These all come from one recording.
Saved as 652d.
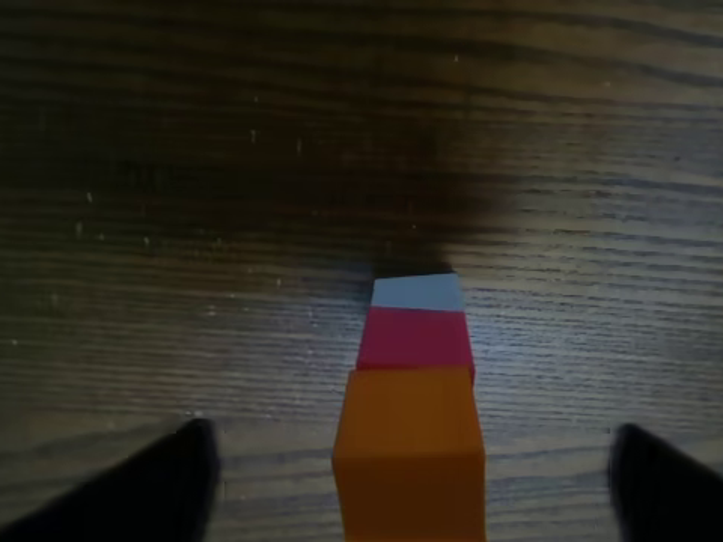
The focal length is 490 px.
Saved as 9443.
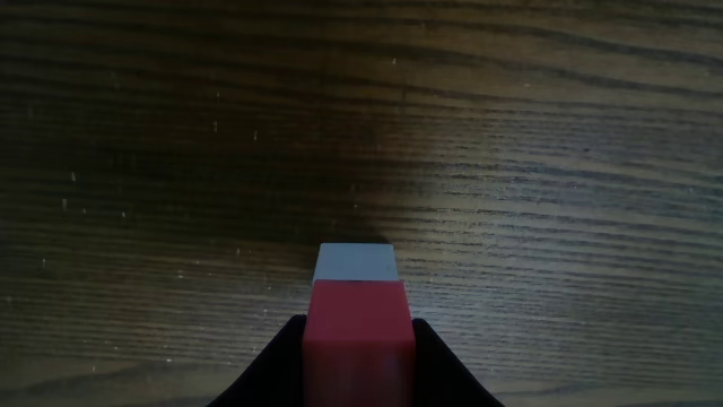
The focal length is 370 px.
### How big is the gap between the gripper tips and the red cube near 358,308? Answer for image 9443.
10 millimetres

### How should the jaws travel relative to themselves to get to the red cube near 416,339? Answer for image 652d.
0 millimetres to the right; 10 millimetres up; 25 millimetres forward

